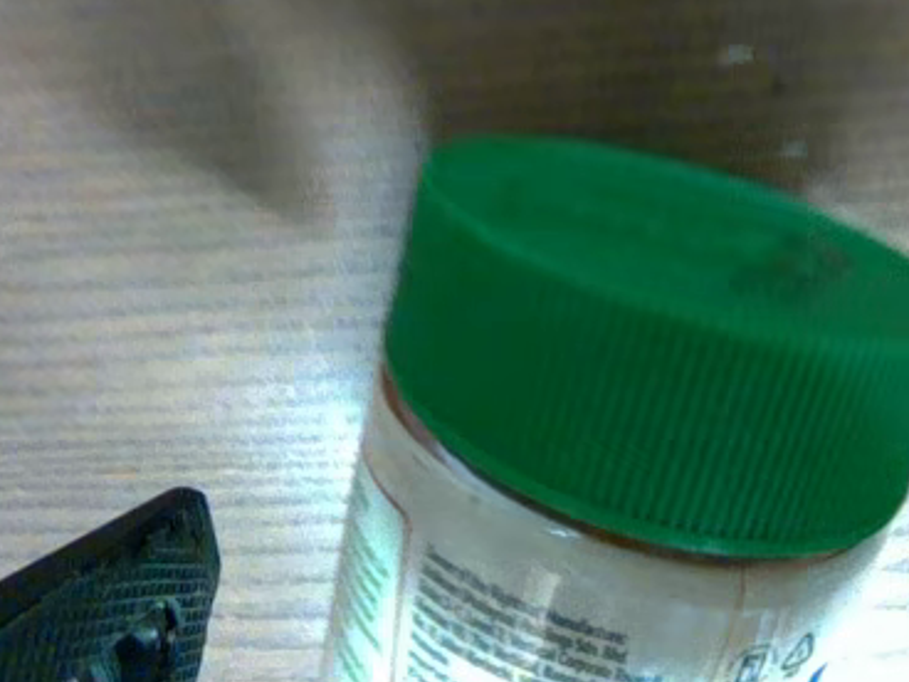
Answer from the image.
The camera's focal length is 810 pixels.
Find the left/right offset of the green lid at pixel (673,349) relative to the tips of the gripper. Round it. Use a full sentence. Compared with the fingertips, the green lid at pixel (673,349) sits off to the side by 1 cm to the right.
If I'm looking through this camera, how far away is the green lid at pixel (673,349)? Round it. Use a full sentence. From the lens, the green lid at pixel (673,349) is about 8 cm away.
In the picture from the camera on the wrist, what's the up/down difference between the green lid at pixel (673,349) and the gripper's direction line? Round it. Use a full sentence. In the wrist camera image, the vertical offset of the green lid at pixel (673,349) from the gripper's pointing line is 3 cm up.
